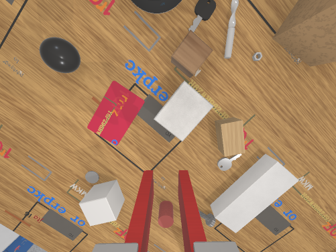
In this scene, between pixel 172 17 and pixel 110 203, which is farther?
pixel 110 203

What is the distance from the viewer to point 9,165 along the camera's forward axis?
224 mm

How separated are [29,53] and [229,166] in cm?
33.7

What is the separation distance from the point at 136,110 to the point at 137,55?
76 mm

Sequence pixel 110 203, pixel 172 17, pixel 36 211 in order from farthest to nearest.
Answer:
pixel 36 211, pixel 110 203, pixel 172 17

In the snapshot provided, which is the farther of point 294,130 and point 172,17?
point 294,130

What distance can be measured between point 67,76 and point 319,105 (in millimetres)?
370

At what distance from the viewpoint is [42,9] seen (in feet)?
0.563

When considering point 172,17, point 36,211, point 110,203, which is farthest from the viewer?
point 36,211

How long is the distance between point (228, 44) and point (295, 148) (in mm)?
193

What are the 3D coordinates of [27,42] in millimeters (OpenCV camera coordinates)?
(-191, -114, 181)

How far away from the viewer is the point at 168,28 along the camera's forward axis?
0.576 ft

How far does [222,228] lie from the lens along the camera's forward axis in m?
0.252

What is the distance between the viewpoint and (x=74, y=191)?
0.235 meters

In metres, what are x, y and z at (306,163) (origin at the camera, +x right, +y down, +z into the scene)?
(0.228, 0.061, 0.220)

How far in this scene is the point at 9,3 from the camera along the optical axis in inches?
6.70

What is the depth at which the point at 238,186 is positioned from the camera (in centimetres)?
21.6

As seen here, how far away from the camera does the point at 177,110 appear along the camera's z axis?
16.5 cm

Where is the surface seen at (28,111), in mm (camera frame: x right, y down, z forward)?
(-212, -22, 203)

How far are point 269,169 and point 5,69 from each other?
40.5cm

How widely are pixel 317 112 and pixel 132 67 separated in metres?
0.283

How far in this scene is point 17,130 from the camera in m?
0.210

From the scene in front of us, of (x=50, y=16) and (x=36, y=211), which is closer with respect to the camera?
(x=50, y=16)
